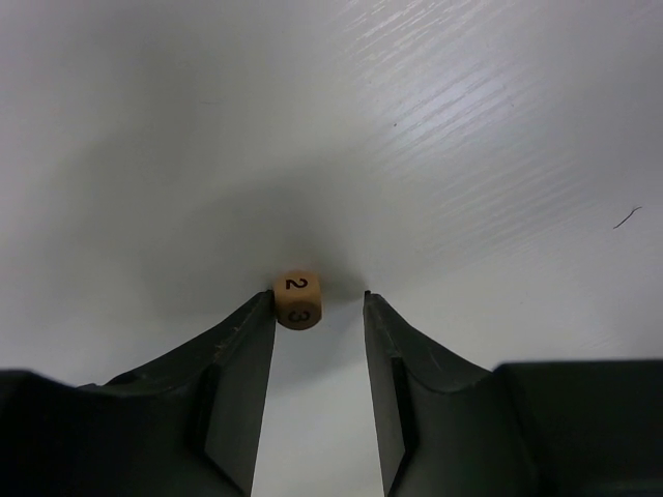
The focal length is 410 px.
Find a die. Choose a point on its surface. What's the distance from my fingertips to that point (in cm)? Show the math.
Where the fingertips would meet: pixel (317, 299), depth ≈ 14.9 cm
Die: pixel (297, 295), depth ≈ 13.8 cm
Ahead = object depth - fingertip depth = 13.8 - 14.9 = -1.1 cm
Right of the fingertips ≈ -0.6 cm
Down from the fingertips ≈ -0.3 cm
Straight-line distance = √(ahead² + right² + down²) = √((-1.1)² + (-0.6)² + (-0.3)²) = 1.3 cm
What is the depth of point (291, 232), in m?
0.137
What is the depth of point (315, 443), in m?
0.212
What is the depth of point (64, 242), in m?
0.128
